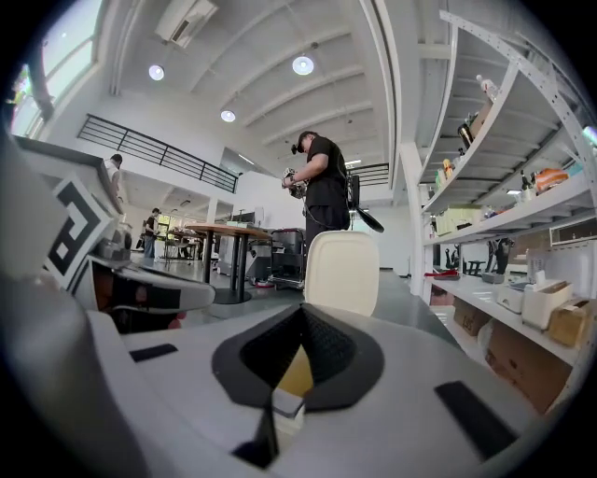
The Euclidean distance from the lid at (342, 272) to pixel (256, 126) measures 703cm.
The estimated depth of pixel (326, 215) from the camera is 92cm.
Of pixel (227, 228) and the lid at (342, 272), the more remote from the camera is pixel (227, 228).
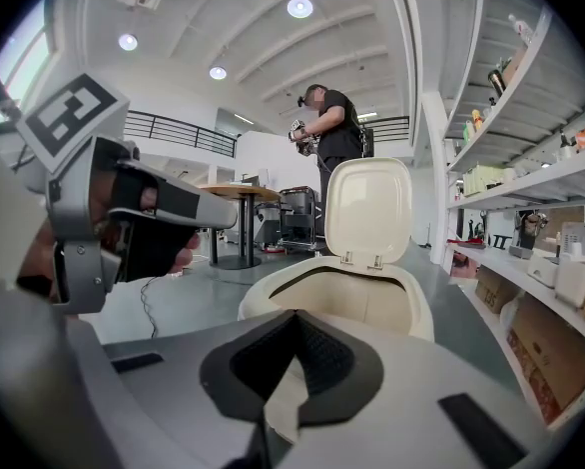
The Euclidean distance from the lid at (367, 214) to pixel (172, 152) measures 578cm.
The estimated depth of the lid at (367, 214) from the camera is 31cm.
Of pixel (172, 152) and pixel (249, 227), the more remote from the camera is pixel (172, 152).
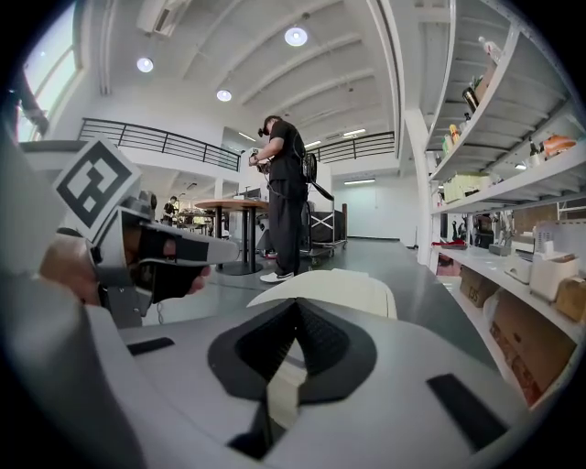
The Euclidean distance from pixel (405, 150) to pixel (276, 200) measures 306cm.
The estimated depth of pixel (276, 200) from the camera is 114cm.
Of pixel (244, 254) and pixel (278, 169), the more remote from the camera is pixel (244, 254).
